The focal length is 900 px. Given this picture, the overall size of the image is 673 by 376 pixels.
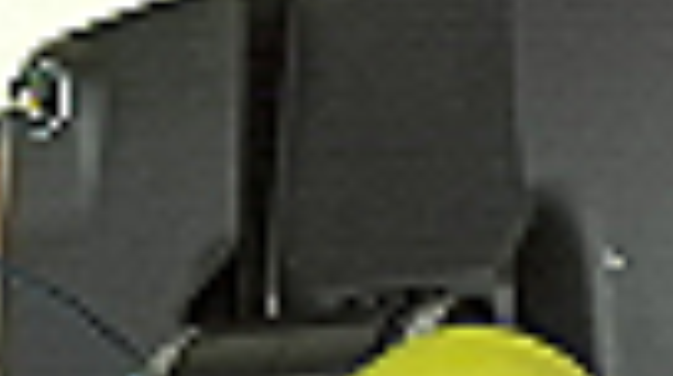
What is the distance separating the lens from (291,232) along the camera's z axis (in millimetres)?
598

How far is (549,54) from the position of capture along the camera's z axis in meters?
0.48

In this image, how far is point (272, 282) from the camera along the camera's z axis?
0.59m

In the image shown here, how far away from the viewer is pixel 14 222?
717 mm

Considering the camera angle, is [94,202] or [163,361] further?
[94,202]

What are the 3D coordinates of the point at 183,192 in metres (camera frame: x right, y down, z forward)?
(-0.097, 0.003, 0.620)

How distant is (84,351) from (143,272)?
7.0 cm

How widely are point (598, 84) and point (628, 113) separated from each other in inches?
0.95

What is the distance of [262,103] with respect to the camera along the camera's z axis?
2.021ft

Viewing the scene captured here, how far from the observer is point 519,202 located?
0.46 meters

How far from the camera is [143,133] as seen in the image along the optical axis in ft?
2.15

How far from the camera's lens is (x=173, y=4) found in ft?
2.18

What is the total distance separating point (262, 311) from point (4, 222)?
0.812 ft

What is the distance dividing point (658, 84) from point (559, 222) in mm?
88

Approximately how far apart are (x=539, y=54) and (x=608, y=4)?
0.05m

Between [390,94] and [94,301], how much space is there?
245mm

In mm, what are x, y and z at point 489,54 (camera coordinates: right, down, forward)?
(93, -82, 538)

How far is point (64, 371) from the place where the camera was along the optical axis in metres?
0.65

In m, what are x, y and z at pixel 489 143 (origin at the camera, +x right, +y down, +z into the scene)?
(0.090, -0.026, 0.520)
